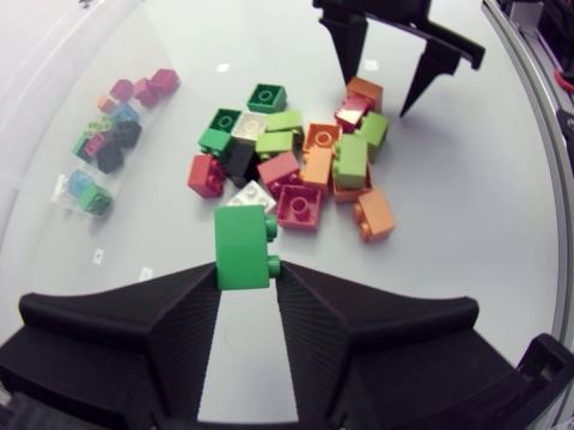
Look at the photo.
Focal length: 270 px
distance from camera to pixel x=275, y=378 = 7.6 inches
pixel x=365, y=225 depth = 7.6 inches
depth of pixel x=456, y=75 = 9.7 inches
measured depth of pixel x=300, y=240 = 8.9 inches
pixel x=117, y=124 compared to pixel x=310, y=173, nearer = pixel x=310, y=173
